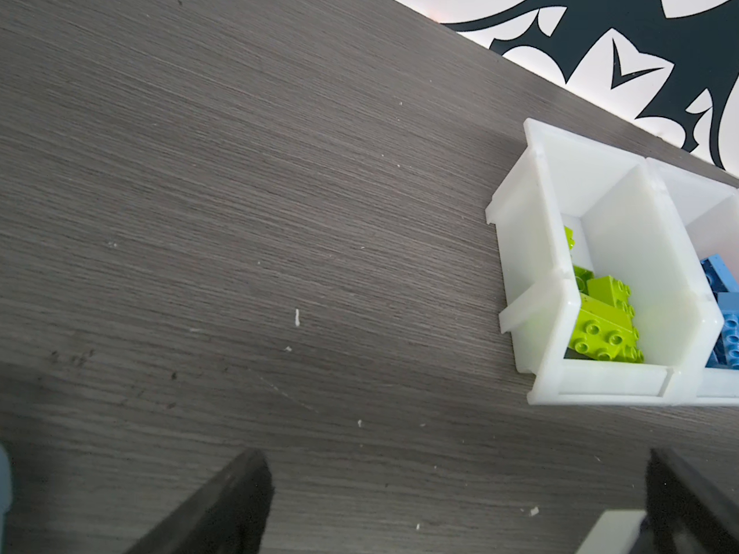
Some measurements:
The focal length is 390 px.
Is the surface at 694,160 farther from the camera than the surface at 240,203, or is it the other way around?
The surface at 694,160

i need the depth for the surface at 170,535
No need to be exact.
77mm

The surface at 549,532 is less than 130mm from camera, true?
No

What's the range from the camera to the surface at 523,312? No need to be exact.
241mm

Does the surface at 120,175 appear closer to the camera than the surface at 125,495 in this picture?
No

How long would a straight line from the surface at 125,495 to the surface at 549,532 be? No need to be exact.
216mm

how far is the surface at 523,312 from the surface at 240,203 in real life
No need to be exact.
196mm

